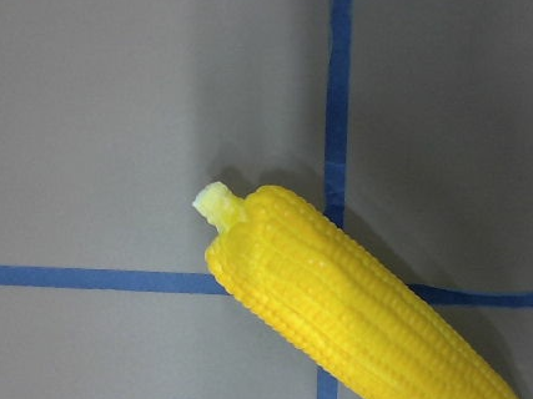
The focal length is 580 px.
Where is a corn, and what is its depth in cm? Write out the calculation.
Location: (285, 262)
Edge pixels: (338, 378), (410, 291)
Apparent size = √((410 - 338)² + (378 - 291)²) = 113 px
True size ≈ 4.7 cm
Distance from the camera = focal length × true size / apparent size = 580 × 4.7 / 113 = 24.1 cm
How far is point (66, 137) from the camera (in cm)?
26.9
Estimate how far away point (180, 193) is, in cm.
27.2
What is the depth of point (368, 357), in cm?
23.1
